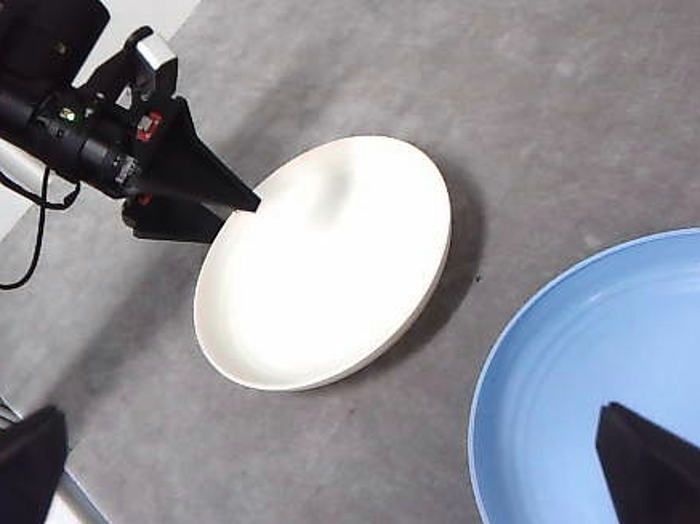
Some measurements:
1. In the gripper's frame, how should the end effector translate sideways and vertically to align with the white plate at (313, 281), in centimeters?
1.3 left, 12.1 down
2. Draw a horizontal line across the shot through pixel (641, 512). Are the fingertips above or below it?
above
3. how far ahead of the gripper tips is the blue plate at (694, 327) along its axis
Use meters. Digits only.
0.199
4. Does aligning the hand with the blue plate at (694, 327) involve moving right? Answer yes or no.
yes
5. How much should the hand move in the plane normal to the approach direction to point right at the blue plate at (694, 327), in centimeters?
16.9 right, 8.3 down
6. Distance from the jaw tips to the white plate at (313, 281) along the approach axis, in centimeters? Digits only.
34.3
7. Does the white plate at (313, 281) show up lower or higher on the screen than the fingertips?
higher
